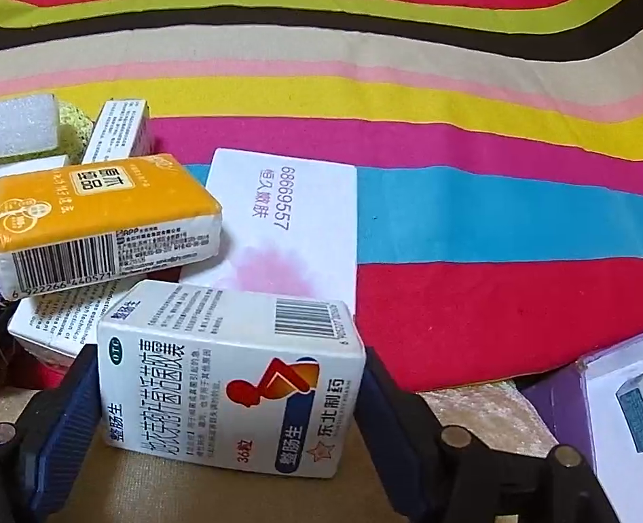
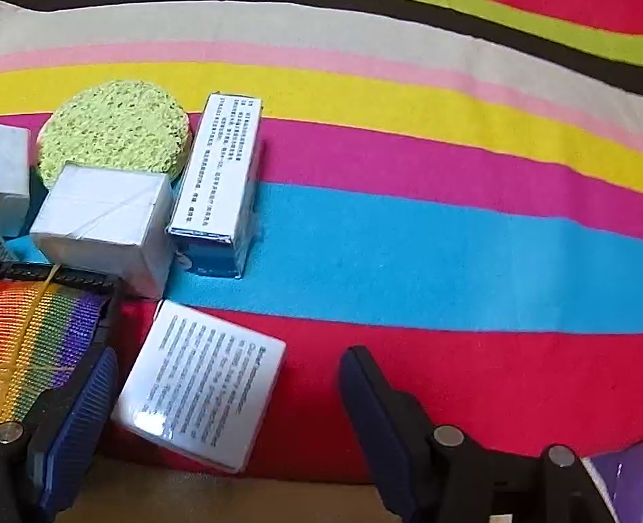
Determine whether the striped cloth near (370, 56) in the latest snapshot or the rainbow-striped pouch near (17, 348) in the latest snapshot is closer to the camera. rainbow-striped pouch
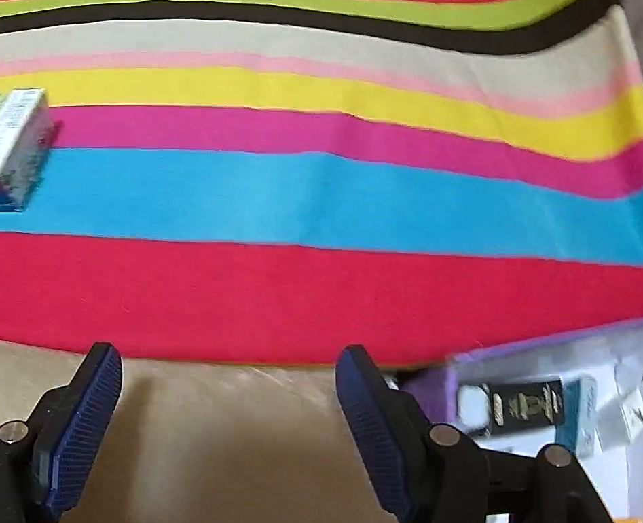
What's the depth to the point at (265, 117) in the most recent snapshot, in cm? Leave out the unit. 25.9
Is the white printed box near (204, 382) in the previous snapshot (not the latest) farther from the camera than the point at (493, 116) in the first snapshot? No
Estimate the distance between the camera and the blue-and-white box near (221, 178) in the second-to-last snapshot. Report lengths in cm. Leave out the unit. 14.8
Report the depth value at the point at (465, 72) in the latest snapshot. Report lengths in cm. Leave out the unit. 35.6
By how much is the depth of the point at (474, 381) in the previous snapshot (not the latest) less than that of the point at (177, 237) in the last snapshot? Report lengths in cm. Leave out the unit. 3.5
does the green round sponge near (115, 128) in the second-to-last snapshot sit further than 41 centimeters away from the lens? No
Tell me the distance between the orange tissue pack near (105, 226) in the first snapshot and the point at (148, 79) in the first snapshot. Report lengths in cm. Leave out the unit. 19.2
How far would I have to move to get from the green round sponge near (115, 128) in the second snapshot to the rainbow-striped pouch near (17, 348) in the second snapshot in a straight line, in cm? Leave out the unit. 11.6
